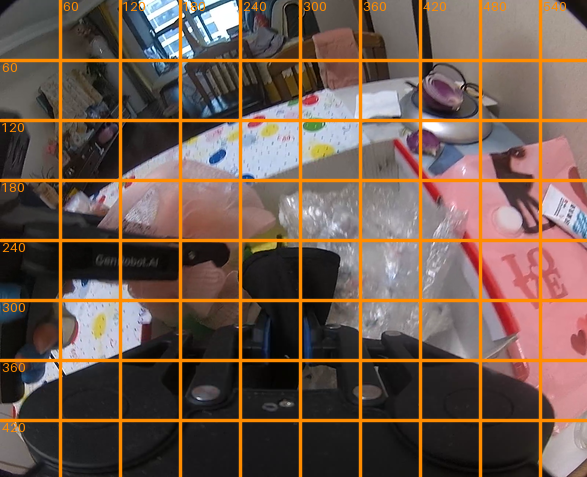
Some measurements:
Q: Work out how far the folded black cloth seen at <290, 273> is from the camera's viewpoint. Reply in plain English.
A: The camera is 12.5 cm from the folded black cloth seen at <290, 273>.
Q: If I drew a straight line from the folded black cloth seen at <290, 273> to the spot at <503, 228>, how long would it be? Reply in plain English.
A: Straight line: 27.7 cm.
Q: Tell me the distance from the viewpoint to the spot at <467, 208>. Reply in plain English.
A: That's 27.9 cm.
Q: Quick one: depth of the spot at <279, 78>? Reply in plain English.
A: 85.9 cm from the camera.
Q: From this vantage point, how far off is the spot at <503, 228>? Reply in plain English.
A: Around 24.3 cm.
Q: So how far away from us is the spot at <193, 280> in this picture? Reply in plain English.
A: Its depth is about 17.4 cm.
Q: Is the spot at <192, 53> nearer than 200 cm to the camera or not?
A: no
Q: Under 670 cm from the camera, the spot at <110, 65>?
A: yes
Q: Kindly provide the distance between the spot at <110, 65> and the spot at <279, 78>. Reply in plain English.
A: I'd say 453.4 cm.
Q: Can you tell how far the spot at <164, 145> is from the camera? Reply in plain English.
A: Maybe 255.6 cm.
